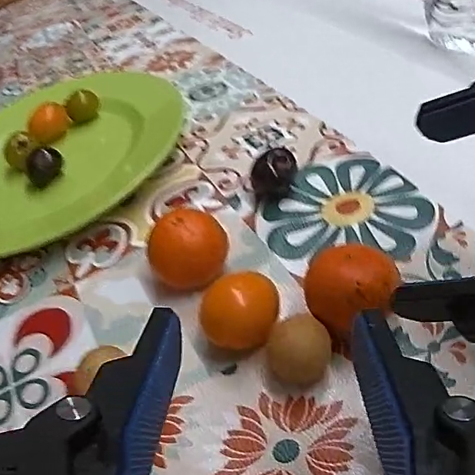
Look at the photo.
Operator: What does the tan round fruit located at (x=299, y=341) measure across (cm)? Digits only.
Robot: 2.5
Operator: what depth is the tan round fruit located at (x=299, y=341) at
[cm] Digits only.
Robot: 17.4
